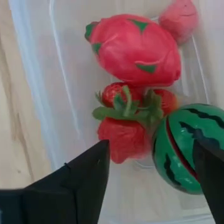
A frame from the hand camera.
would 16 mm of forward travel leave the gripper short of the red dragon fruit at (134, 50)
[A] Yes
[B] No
A

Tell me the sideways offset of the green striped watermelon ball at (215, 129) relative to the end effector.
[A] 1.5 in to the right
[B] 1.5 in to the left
A

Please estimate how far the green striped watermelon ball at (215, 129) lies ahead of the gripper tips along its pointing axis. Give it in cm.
1.1 cm

